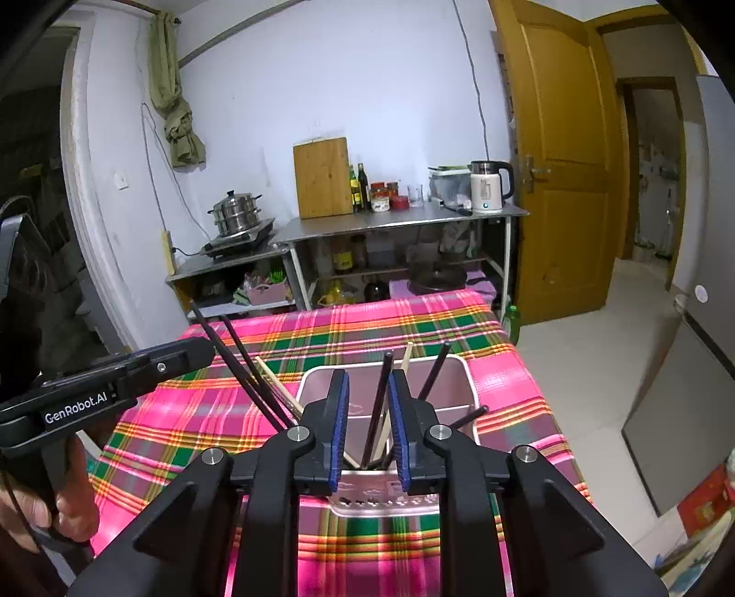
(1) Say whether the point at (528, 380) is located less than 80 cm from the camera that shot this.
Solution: Yes.
